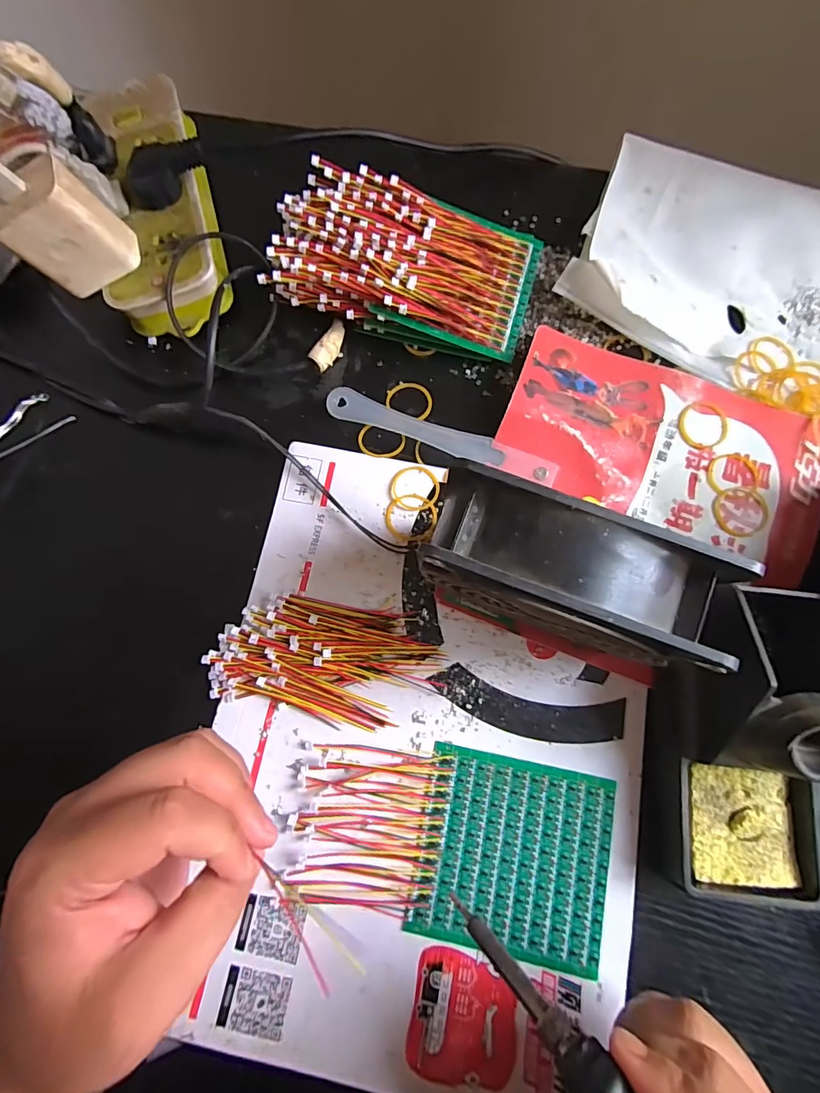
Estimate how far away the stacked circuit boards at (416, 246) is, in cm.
31.1
